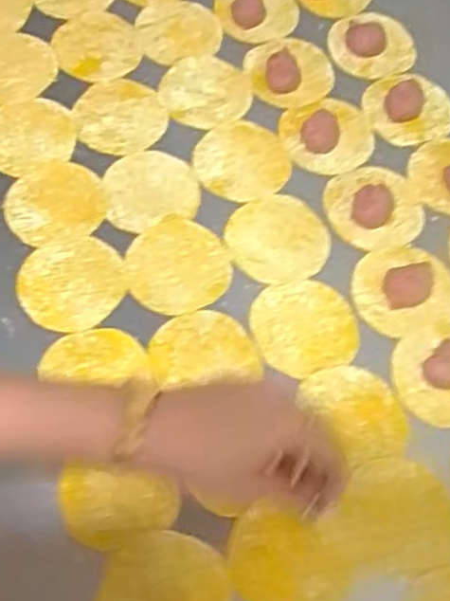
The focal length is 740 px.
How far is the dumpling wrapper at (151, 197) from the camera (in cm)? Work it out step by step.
Opposite edges: (104, 191), (201, 191)
True size ≈ 8.3 cm
Size in the image = 201 − 104 = 97 px
Depth = focal length × true size / size in the image = 740 × 8.3 / 97 = 63.3 cm
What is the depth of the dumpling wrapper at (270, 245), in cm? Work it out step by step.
Opposite edges: (223, 239), (330, 239)
True size ≈ 8.9 cm
Size in the image = 330 − 223 = 107 px
Depth = focal length × true size / size in the image = 740 × 8.9 / 107 = 61.6 cm
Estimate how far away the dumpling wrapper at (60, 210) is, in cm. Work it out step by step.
Opposite edges: (2, 205), (107, 205)
True size ≈ 8.8 cm
Size in the image = 107 − 2 = 105 px
Depth = focal length × true size / size in the image = 740 × 8.8 / 105 = 62.0 cm
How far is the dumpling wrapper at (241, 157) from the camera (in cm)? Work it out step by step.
Opposite edges: (192, 163), (291, 163)
True size ≈ 8.8 cm
Size in the image = 291 − 192 = 99 px
Depth = focal length × true size / size in the image = 740 × 8.8 / 99 = 65.8 cm
